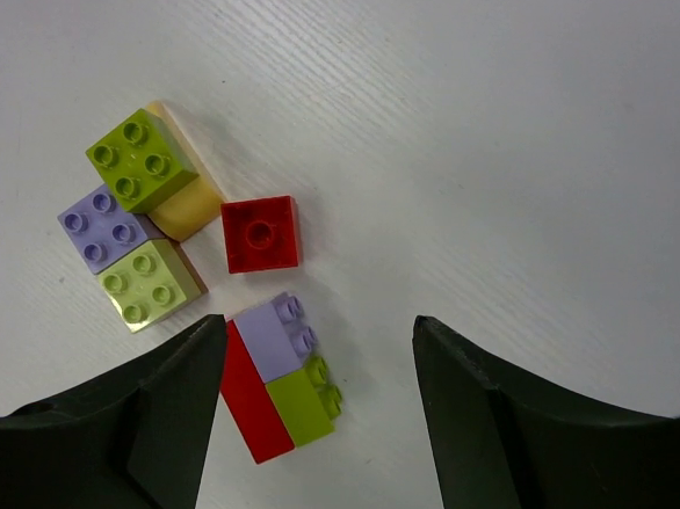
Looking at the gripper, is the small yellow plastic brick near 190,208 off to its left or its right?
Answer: Left.
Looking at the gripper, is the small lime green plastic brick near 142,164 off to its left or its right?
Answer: Left.
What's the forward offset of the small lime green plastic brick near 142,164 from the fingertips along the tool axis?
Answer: 7.1 cm.
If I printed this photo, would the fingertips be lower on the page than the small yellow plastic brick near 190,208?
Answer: Yes.
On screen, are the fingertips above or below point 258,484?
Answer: Above.
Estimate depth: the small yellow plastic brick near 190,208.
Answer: 21.0 cm.
